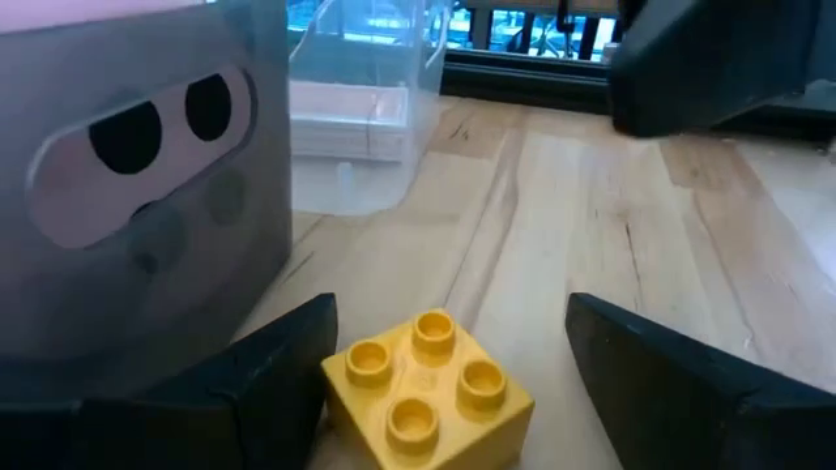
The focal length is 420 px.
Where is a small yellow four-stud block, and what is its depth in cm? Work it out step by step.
Pixel: (430, 384)
Endpoints: (329, 389), (524, 389)
Apparent span = 524 - 329 = 195 px
Actual span: about 3.8 cm
Distance = focal length * actual span / apparent span = 420 * 3.8 / 195 = 8.2 cm
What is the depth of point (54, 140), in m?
0.067
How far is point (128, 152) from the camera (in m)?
0.082
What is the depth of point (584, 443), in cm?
10.0
